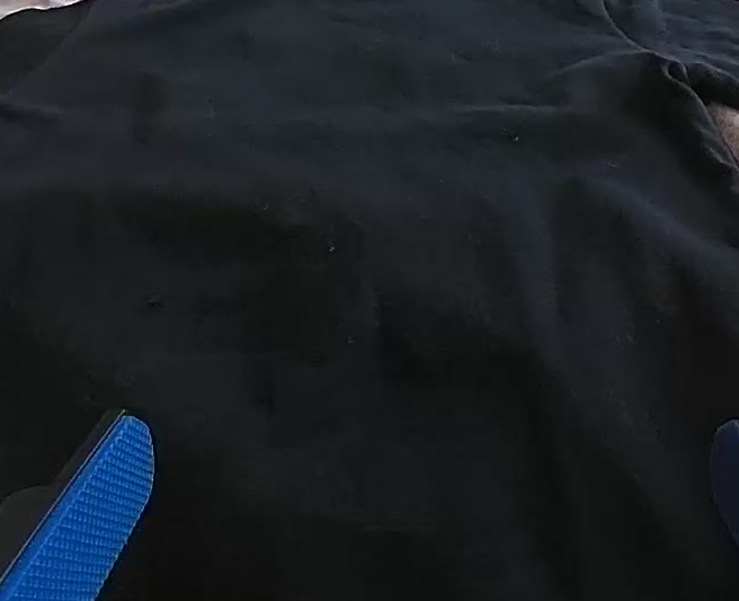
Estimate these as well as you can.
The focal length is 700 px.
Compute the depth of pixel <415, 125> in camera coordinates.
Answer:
30 centimeters
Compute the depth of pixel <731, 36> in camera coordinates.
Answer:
33 centimeters
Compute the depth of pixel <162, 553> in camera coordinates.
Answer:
20 centimeters
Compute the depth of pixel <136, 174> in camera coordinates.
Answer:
30 centimeters
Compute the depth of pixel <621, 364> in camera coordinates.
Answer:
21 centimeters
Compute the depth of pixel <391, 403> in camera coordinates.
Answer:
21 centimeters
